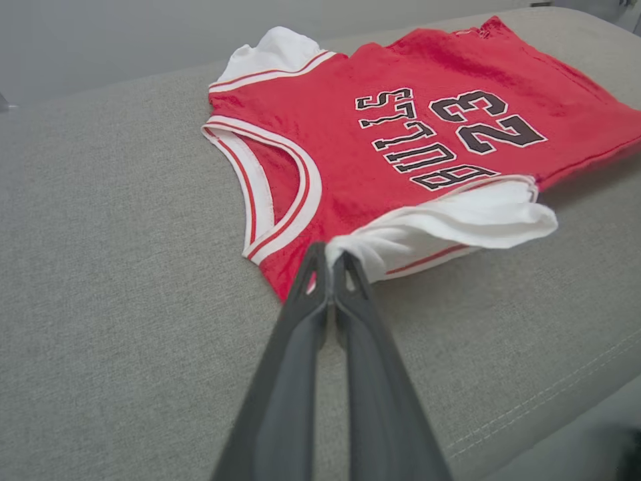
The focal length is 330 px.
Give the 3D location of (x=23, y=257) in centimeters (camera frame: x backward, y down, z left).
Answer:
(-24.1, 1.3, 22.7)

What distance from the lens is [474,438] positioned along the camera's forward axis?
0.646ft

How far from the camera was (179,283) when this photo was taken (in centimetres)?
23.0

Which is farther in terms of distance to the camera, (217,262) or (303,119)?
(303,119)

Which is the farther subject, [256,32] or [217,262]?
[256,32]

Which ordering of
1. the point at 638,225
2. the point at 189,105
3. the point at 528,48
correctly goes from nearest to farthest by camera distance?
the point at 638,225, the point at 189,105, the point at 528,48

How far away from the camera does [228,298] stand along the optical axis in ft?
0.740

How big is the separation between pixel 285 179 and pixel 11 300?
219 millimetres

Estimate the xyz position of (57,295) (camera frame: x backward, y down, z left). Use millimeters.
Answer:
(-224, 39, 185)

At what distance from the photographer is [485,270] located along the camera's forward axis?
241 millimetres

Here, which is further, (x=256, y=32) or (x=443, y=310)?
(x=256, y=32)

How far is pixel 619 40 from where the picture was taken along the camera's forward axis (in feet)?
1.534

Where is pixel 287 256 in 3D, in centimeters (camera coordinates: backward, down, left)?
(-23.5, 1.1, 2.4)

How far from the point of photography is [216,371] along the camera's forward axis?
203 mm

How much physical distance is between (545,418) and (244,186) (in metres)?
0.274

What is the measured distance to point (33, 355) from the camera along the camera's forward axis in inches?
8.01

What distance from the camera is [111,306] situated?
0.723ft

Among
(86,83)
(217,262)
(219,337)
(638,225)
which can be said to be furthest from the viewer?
(86,83)

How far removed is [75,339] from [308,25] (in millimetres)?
663

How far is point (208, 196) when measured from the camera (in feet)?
0.887

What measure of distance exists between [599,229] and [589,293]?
63 millimetres

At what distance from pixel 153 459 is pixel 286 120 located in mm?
284

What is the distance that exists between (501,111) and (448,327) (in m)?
0.242
